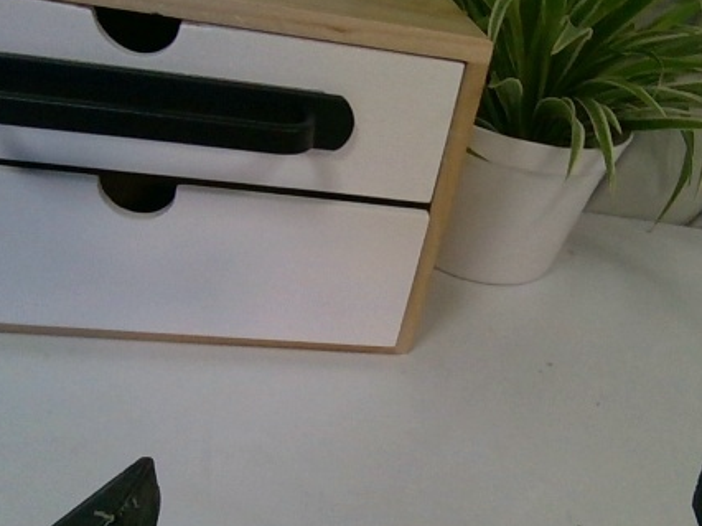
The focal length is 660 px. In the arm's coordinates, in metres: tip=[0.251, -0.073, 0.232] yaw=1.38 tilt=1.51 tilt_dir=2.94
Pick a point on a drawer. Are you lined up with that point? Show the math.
Drawer: at (399, 96)
Spot straight below the gripper: below the picture
Offset right in the picture ≈ 0.012 m
Offset up in the picture ≈ 0.272 m
Picture right, in the arm's axes = (cos(yaw), sin(yaw)) = (cos(1.38), sin(1.38)) = (0.190, 0.982)
Picture up, in the arm's axes = (-sin(yaw), cos(yaw)) = (-0.982, 0.190)
Move = offset right × picture right + offset up × picture up = 0.012 × (0.190, 0.982) + 0.272 × (-0.982, 0.190) = (-0.265, 0.063) m
Target = tip + move = (0.251, -0.073) + (-0.265, 0.063) = (-0.014, -0.010) m
Distance to move = √((-0.265)² + 0.063²) = 0.272 m
Lined up (within 0.02 m)? 0.272 ≥ 0.02, so no
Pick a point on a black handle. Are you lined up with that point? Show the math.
Black handle: at (18, 89)
Spot straight below the gripper: below the picture
Offset right in the picture ≈ -0.162 m
Offset up in the picture ≈ 0.232 m
Picture right, in the arm's axes = (cos(yaw), sin(yaw)) = (cos(1.38), sin(1.38)) = (0.190, 0.982)
Picture up, in the arm's axes = (-sin(yaw), cos(yaw)) = (-0.982, 0.190)
Move = offset right × picture right + offset up × picture up = -0.162 × (0.190, 0.982) + 0.232 × (-0.982, 0.190) = (-0.259, -0.115) m
Target = tip + move = (0.251, -0.073) + (-0.259, -0.115) = (-0.008, -0.188) m
Distance to move = √((-0.259)² + (-0.115)²) = 0.283 m
Lined up (within 0.02 m)? 0.283 ≥ 0.02, so no
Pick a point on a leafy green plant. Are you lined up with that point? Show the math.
Leafy green plant: at (608, 18)
Spot straight below the gripper: below the picture
Offset right in the picture ≈ 0.148 m
Offset up in the picture ≈ 0.396 m
Picture right, in the arm's axes = (cos(yaw), sin(yaw)) = (cos(1.38), sin(1.38)) = (0.190, 0.982)
Picture up, in the arm's axes = (-sin(yaw), cos(yaw)) = (-0.982, 0.190)
Move = offset right × picture right + offset up × picture up = 0.148 × (0.190, 0.982) + 0.396 × (-0.982, 0.190) = (-0.361, 0.221) m
Target = tip + move = (0.251, -0.073) + (-0.361, 0.221) = (-0.110, 0.148) m
Distance to move = √((-0.361)² + 0.221²) = 0.423 m
Lined up (within 0.02 m)? 0.423 ≥ 0.02, so no
